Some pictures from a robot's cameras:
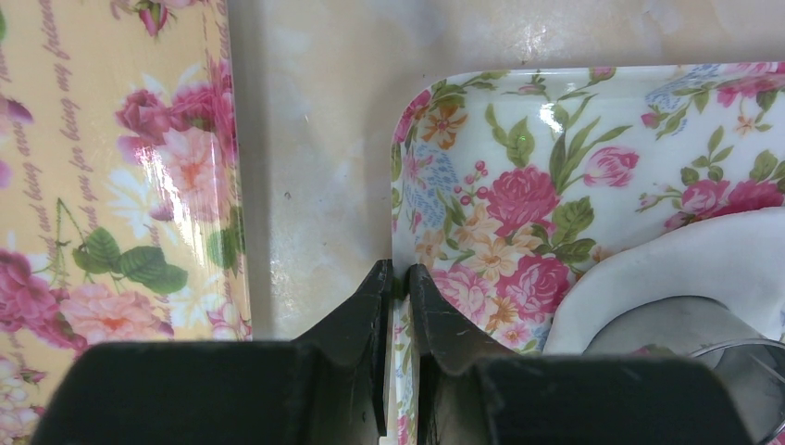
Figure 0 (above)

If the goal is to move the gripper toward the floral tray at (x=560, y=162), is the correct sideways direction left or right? right
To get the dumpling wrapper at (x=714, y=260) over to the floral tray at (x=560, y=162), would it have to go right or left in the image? left
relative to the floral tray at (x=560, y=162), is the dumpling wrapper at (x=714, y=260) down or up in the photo down
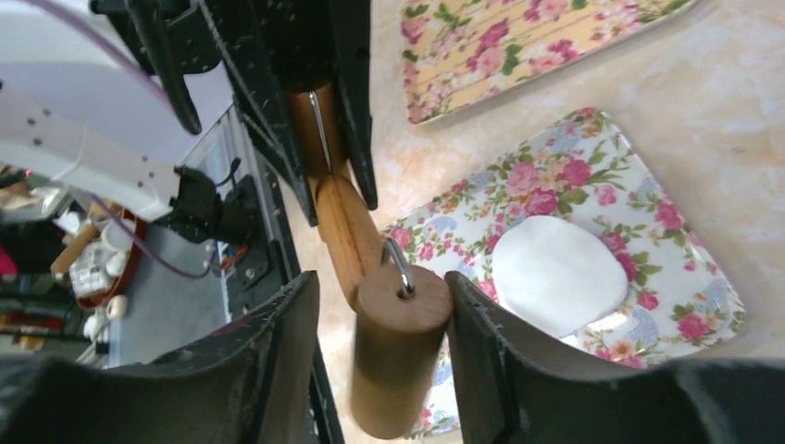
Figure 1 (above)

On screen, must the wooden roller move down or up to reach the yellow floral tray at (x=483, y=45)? up
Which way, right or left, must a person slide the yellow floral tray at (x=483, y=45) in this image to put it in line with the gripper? left
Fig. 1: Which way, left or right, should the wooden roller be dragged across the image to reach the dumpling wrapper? right
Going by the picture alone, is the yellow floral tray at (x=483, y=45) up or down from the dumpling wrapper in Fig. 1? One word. up
